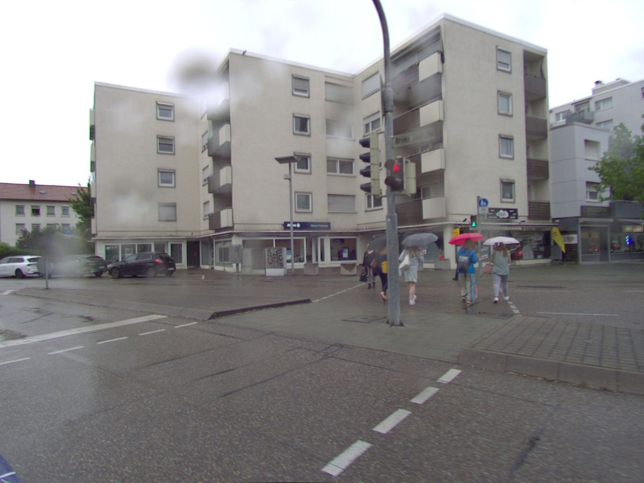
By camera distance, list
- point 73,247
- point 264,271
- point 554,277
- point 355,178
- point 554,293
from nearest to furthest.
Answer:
point 554,293
point 554,277
point 264,271
point 355,178
point 73,247

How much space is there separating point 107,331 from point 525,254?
99.9 ft

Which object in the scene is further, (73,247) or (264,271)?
(73,247)

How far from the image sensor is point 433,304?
10.5 meters

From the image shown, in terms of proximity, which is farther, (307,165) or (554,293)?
(307,165)

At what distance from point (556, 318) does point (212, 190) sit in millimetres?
24773

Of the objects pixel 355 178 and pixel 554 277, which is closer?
pixel 554 277

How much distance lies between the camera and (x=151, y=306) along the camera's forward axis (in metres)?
9.21

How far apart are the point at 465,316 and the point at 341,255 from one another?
80.0 ft

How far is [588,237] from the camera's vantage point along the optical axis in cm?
2822

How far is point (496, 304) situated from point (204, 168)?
27.0m

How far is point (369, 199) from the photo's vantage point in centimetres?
3061

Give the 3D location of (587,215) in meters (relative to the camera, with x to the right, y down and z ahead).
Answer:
(17.35, -1.68, 27.79)

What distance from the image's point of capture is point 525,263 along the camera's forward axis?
27179 millimetres

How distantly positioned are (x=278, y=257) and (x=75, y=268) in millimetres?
13148

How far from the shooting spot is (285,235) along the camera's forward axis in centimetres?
2783

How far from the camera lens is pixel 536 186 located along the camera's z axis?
29544 millimetres

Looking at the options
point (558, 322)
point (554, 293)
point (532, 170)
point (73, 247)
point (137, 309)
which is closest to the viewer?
point (558, 322)

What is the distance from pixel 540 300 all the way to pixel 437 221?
14.0 meters

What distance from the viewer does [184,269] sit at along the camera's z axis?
33.2 metres

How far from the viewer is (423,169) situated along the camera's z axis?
976 inches

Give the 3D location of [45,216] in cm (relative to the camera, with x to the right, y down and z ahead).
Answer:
(-4096, -362, 5662)

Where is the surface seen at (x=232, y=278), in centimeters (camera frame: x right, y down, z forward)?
(-489, 196, 2163)
